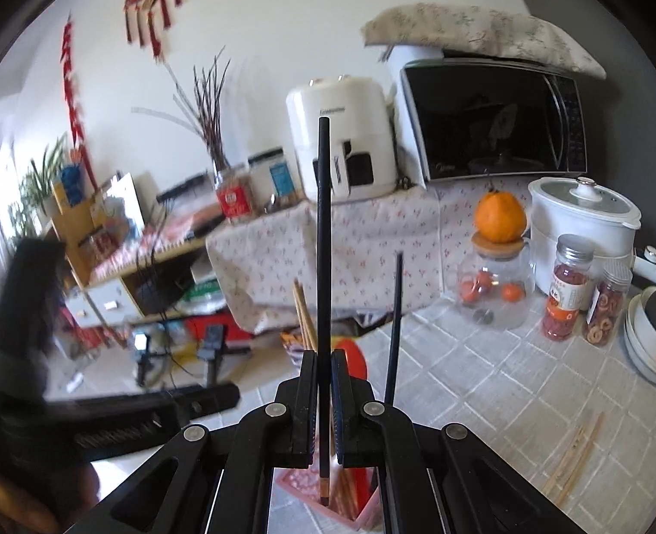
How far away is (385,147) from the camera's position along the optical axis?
545mm

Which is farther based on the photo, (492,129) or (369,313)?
(369,313)

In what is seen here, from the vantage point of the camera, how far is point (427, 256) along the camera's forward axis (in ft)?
1.943

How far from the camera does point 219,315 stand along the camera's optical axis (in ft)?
2.678

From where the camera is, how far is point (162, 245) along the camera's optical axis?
2.404 feet

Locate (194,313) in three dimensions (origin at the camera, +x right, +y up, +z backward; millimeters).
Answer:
(-432, -145, -777)

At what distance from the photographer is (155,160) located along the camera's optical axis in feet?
2.774

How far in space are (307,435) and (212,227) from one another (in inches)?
28.54

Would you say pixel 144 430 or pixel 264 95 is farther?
pixel 264 95

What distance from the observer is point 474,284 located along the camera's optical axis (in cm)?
39.3

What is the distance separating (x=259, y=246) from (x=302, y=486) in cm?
56.3

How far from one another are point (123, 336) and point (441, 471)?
4.925ft

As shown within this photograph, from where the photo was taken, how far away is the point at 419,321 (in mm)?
408

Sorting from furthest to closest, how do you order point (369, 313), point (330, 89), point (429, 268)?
point (369, 313)
point (429, 268)
point (330, 89)

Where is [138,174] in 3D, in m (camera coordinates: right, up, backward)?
(-0.802, 0.416, -0.877)

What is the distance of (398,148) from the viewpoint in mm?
571

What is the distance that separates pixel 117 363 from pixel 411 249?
1437 millimetres

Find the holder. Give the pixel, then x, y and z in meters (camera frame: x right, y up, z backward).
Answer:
[363,510], at (0.024, -0.158, -0.118)
